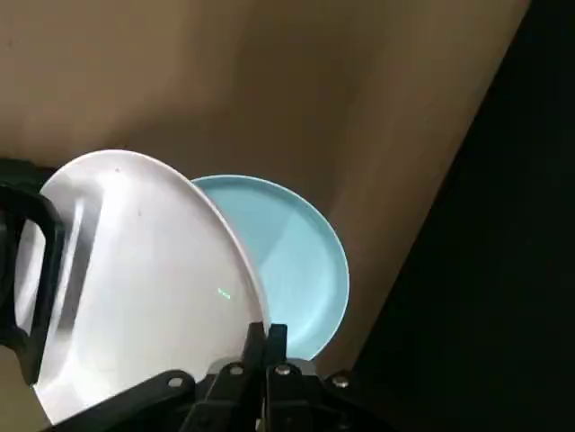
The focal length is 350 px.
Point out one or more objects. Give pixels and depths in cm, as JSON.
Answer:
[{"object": "white plate", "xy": [135, 287], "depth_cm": 17.0}]

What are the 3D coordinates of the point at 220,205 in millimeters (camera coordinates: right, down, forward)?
(-53, -9, 270)

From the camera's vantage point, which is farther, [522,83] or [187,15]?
[522,83]

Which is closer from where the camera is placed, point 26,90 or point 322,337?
point 26,90

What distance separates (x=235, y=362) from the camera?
0.111 meters

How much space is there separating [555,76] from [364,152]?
340mm

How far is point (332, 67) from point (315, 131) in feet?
0.211

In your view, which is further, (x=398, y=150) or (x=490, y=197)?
(x=490, y=197)

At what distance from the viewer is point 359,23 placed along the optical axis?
34.2cm

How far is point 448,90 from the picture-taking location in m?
0.508

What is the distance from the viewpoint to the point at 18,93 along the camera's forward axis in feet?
0.645

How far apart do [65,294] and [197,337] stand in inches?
3.03

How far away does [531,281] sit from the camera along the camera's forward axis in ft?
1.706

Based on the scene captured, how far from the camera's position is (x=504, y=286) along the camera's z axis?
545mm

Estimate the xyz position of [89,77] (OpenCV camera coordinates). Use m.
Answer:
(-0.124, -0.087, 0.215)

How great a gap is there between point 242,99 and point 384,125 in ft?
0.726

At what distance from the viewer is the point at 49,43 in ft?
0.644

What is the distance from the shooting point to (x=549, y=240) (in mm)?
508
